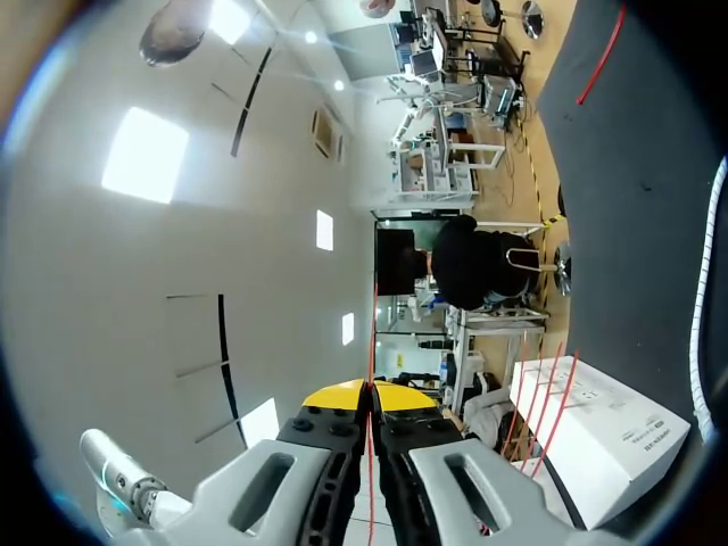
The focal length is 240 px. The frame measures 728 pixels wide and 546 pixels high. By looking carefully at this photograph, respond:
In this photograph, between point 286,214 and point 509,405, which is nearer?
point 509,405

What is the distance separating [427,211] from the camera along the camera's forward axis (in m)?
5.30

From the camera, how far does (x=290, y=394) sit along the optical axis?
2744 millimetres

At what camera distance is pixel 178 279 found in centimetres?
130.8

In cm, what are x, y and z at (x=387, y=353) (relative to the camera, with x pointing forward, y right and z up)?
(562.2, 41.7, -181.7)

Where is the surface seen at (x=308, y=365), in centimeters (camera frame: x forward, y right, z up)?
(325.9, -89.2, -127.4)

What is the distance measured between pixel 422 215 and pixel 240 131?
4420 millimetres

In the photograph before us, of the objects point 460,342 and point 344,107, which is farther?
point 344,107

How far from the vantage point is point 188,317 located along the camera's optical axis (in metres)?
1.39

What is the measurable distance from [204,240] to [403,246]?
5.649 feet

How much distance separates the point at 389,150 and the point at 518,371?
5081 millimetres

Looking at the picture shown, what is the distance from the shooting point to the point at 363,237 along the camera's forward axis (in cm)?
566.8

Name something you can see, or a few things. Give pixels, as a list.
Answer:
- tape [373,330]
- strip [602,60]
- block [602,437]

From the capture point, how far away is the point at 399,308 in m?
5.83

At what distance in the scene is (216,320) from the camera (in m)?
1.68

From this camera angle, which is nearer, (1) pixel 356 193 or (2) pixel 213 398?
(2) pixel 213 398

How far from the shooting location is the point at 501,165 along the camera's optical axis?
2452 millimetres

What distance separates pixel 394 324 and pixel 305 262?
3.30 metres
